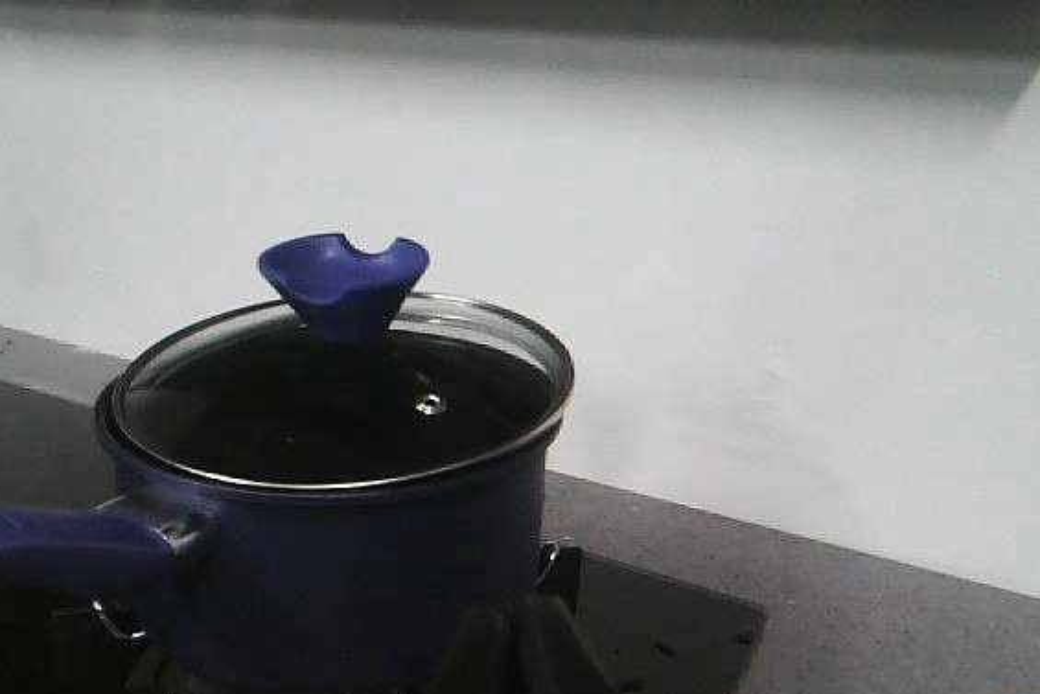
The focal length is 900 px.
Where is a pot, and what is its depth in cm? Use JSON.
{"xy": [300, 547], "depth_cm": 27.6}
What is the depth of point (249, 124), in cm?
64.8
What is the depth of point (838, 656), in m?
0.46
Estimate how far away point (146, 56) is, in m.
0.67
